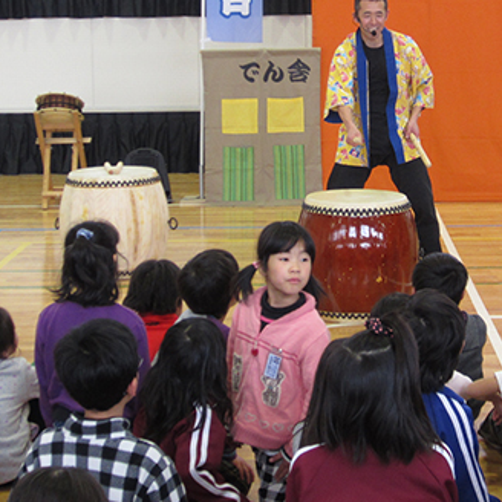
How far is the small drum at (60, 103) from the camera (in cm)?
702.0
